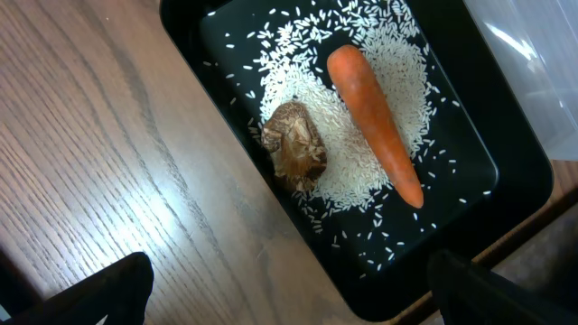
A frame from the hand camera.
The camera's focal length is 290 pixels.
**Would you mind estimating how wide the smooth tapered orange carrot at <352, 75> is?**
Around 2.4cm.

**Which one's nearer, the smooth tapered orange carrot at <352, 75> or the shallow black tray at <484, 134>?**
The smooth tapered orange carrot.

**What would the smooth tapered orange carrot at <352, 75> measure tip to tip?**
Around 13.7cm.

